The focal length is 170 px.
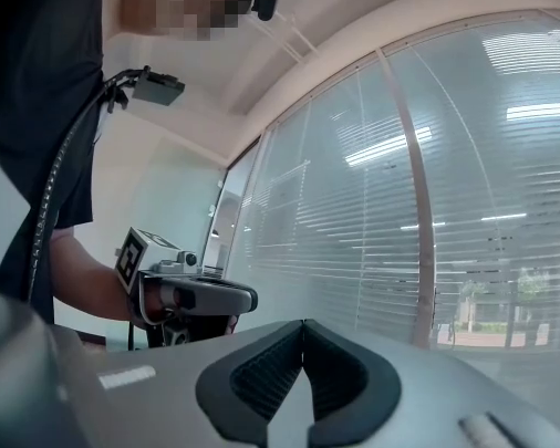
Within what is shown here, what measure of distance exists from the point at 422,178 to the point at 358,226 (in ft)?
0.712

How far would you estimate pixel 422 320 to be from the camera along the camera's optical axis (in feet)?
0.732

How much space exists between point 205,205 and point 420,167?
6.500ft

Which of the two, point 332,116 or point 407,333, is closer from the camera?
point 407,333

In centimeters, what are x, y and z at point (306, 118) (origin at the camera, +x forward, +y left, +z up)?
(93.0, -14.0, 64.2)

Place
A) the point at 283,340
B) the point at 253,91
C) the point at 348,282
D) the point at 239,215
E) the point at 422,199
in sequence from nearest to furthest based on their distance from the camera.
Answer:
the point at 283,340
the point at 422,199
the point at 348,282
the point at 239,215
the point at 253,91

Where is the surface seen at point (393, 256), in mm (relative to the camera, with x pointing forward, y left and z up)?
(337, -269, -74)

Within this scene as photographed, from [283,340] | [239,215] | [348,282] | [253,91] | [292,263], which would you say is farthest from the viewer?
[253,91]

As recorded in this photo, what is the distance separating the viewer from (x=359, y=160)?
0.518m

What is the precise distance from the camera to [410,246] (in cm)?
30.9

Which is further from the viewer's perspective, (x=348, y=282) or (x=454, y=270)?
(x=348, y=282)

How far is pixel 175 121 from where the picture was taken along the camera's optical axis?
179.7 cm

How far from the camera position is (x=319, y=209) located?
1.972ft

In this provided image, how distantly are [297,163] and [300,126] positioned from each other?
1.023 ft

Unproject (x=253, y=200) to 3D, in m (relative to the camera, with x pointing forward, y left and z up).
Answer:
(1.079, 0.167, 0.149)

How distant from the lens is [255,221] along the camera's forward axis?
976mm

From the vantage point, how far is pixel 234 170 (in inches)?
77.53

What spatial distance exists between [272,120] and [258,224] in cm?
93.9

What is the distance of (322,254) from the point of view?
525 mm

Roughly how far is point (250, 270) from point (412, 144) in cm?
85.6

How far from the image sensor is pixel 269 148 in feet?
3.899

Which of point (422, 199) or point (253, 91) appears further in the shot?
point (253, 91)

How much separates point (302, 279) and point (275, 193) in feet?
1.664
